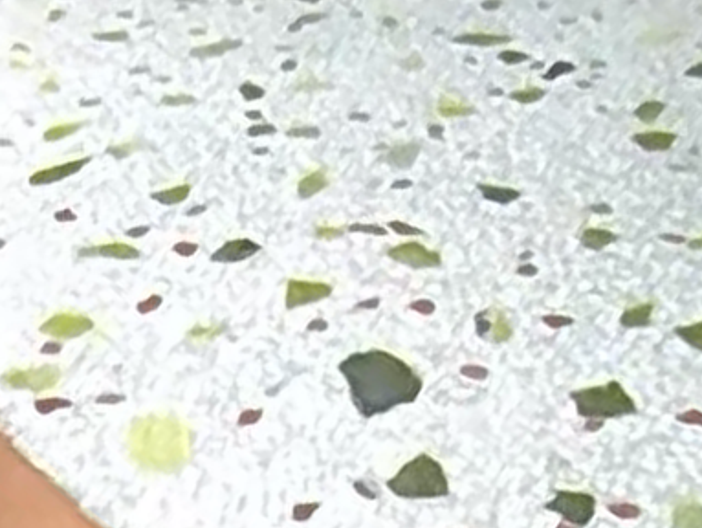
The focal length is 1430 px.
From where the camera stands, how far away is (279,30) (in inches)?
55.06

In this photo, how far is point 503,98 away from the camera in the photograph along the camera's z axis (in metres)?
1.215

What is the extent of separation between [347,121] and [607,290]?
35.0cm

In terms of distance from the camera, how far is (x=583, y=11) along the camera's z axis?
1457mm

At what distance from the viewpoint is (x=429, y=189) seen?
1.080 m

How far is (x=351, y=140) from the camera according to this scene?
118.6 centimetres

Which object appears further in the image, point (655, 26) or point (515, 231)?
point (655, 26)

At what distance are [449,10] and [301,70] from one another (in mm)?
228

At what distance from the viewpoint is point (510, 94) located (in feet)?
4.015

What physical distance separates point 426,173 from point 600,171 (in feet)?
0.434

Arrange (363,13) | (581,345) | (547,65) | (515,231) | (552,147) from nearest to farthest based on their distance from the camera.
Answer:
(581,345) → (515,231) → (552,147) → (547,65) → (363,13)

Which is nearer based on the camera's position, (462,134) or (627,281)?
(627,281)

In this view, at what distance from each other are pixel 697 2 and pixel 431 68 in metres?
0.307

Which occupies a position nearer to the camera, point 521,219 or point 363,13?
point 521,219

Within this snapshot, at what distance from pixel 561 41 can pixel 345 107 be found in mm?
237

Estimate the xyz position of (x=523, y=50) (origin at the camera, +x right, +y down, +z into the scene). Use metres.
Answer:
(0.160, -0.199, 1.329)

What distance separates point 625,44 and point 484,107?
188mm

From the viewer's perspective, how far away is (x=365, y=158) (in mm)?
1135

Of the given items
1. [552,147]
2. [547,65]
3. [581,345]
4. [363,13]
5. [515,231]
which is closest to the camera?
[581,345]

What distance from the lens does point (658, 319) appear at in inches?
35.13

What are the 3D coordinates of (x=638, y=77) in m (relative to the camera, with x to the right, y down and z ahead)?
(0.255, -0.165, 1.270)

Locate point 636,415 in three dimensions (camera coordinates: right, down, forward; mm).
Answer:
(160, 84, 814)

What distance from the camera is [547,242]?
3.239 feet
